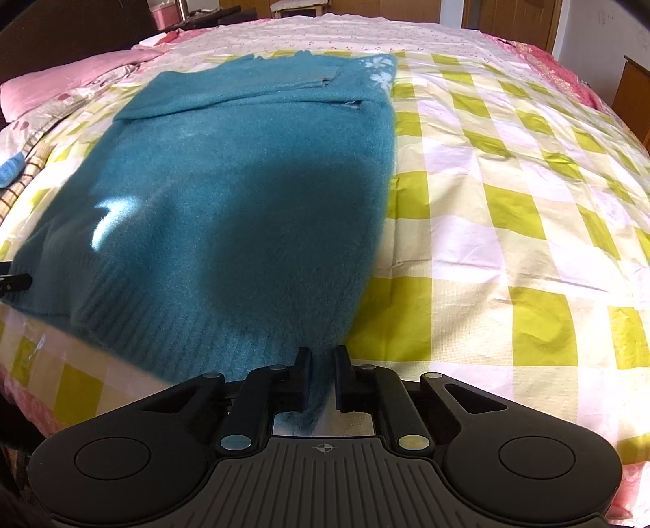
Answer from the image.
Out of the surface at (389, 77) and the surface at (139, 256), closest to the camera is the surface at (139, 256).
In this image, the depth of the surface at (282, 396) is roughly 8.9 cm.
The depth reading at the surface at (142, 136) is 30.5 cm.
